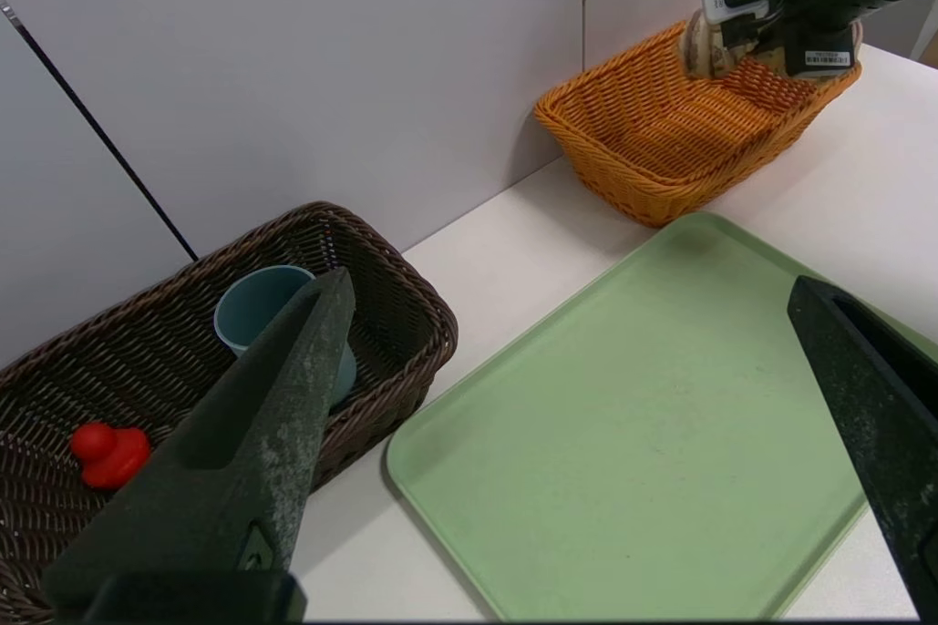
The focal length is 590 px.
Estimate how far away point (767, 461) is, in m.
0.419
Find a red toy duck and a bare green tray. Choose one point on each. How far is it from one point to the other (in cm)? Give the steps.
Red toy duck: at (111, 451), depth: about 41.9 cm
Bare green tray: at (654, 434), depth: about 44.0 cm
Offset across the image: about 39.4 cm
Depth offset = 44.0 - 41.9 = 2.1 cm
Total distance = sqrt(offset across the image^2 + depth offset^2) = sqrt(39.4^2 + 2.1^2) = 39.5 cm
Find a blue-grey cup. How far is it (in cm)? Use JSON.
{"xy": [256, 300], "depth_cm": 42.0}
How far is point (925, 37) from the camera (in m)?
1.082
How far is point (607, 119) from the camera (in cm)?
63.0
